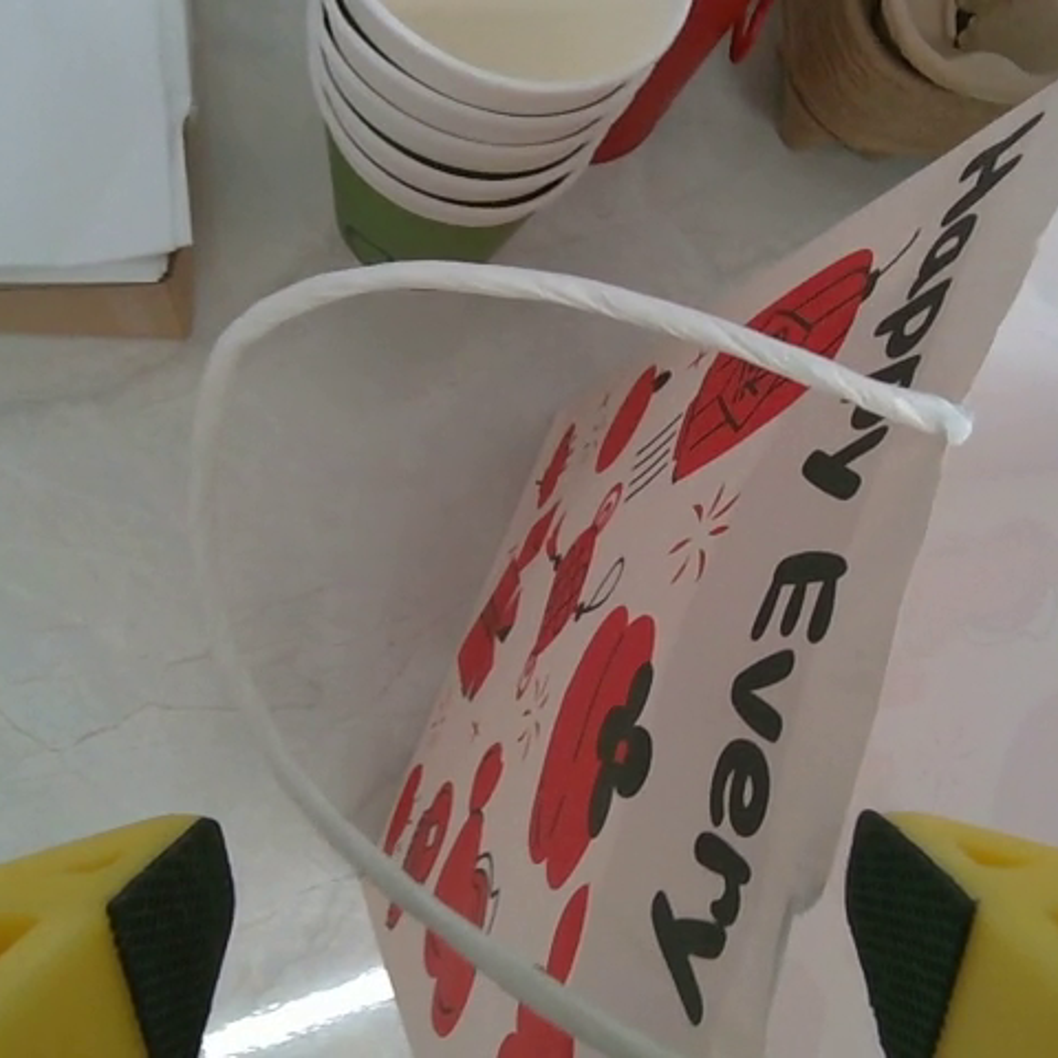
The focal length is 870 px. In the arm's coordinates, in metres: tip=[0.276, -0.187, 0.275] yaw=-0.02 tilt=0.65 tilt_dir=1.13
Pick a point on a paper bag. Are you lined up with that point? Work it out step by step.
Paper bag: pixel (765, 664)
Going straight down, the gripper lands at: (341, 705)
Gap right in the picture ≈ 0.035 m
Gap up in the picture ≈ 0.021 m
Picture right, in the arm's axes = (cos(yaw), sin(yaw)) = (cos(-0.02), sin(-0.02)) = (1.000, -0.020)
Picture up, in the arm's axes = (-sin(yaw), cos(yaw)) = (0.020, 1.000)
Move = gap right · picture right + gap up · picture up = 0.035 · (1.000, -0.020) + 0.021 · (0.020, 1.000) = (0.035, 0.020) m
Goal = tip + move = (0.276, -0.187) + (0.035, 0.020) = (0.311, -0.167) m
Distance to move = √(0.035² + 0.020²) = 0.040 m
Lined up (within 0.02 m)? 0.040 ≥ 0.02, so no
